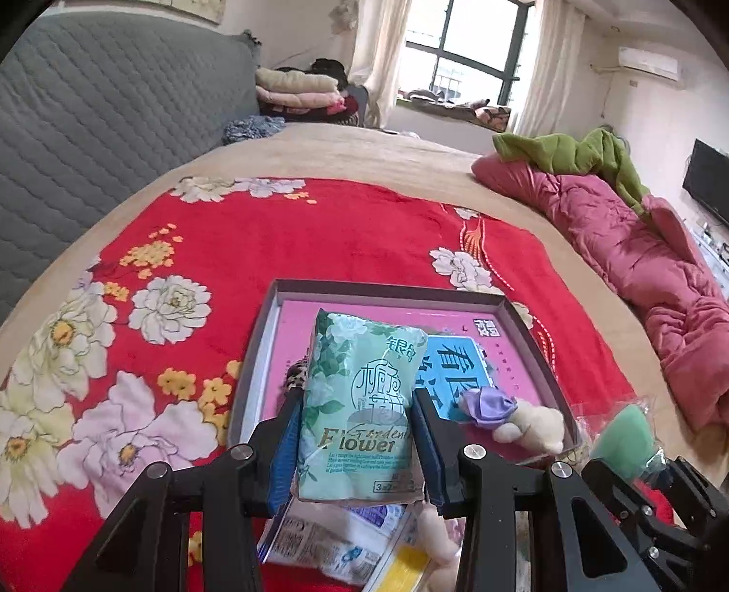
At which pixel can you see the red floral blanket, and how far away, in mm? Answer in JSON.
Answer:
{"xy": [319, 230], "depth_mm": 460}

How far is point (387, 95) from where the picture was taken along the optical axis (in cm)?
205.8

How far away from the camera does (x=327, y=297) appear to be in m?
0.34

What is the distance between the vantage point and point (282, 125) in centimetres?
127.6

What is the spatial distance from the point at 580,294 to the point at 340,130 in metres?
1.32

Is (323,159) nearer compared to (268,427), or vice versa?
(268,427)

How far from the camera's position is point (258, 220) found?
0.46 metres

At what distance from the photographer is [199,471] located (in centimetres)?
6.4

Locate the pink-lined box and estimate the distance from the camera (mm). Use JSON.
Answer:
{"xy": [391, 293], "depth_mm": 352}

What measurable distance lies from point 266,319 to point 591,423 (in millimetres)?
397

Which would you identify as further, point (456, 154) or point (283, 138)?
point (456, 154)

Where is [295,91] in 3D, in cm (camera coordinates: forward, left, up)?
(139.2, 39.3, 119.8)

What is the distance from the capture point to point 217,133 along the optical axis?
0.95 metres

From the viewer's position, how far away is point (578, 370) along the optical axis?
31.7 cm

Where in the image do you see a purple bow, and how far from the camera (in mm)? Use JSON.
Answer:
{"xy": [488, 407], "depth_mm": 218}

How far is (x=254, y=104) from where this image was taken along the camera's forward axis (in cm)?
132.6

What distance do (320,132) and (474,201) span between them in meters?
0.84

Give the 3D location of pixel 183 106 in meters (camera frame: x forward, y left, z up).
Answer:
(0.684, 0.578, 0.633)

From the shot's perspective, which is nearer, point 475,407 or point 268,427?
point 268,427

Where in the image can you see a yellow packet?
[400,575]

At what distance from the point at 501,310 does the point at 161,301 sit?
1.407 ft

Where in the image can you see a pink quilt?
(654, 278)

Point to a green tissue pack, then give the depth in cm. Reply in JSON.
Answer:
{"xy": [359, 408], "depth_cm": 9.8}
